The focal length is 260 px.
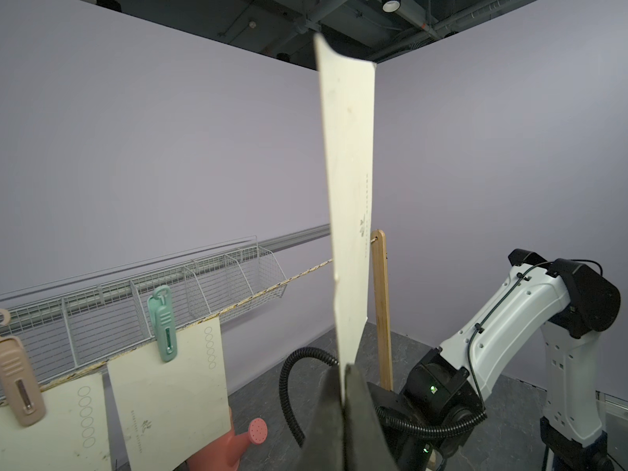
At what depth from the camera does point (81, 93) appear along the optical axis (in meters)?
0.584

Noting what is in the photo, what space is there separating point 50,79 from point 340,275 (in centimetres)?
75.5

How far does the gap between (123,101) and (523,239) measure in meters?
1.035

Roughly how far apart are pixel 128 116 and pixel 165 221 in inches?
9.19

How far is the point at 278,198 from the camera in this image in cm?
89.5

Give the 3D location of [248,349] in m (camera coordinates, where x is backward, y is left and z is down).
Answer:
(-0.877, 0.206, 0.342)

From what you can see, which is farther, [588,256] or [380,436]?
[588,256]

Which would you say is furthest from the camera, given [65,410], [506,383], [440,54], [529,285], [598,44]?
[440,54]

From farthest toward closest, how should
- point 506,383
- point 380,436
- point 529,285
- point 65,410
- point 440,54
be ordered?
point 440,54 → point 506,383 → point 529,285 → point 65,410 → point 380,436

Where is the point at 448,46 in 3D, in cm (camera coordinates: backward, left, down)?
(-73.3, -39.3, -51.6)

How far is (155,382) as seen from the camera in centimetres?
27.7

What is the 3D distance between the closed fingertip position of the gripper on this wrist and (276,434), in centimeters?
68.8

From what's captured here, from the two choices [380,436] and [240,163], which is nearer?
[380,436]

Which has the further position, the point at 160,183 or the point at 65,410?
the point at 160,183

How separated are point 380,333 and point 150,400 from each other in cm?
40.7

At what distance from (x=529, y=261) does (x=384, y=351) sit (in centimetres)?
32.0

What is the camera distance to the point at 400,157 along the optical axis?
897mm

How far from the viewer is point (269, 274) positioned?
89.8cm

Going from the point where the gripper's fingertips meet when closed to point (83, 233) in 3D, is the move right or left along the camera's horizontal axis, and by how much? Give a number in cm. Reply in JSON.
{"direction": "left", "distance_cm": 49.1}

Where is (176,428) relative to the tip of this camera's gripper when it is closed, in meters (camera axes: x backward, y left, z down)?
(-0.202, 0.153, 0.142)

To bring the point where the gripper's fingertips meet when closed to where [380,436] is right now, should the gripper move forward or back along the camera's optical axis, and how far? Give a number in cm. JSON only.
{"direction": "back", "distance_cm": 3.6}

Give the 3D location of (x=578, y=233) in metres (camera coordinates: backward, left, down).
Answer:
(-0.586, -0.646, -0.005)

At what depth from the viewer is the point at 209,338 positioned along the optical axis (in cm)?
29.9

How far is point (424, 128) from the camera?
821mm

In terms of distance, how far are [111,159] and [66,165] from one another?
0.239 ft

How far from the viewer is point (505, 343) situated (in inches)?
12.78

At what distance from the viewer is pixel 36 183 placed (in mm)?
558
